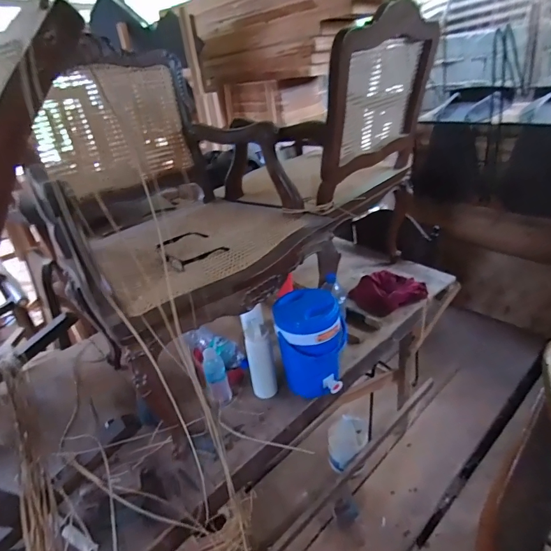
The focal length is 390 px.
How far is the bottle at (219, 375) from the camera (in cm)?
105.1
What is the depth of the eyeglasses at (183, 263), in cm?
96.6
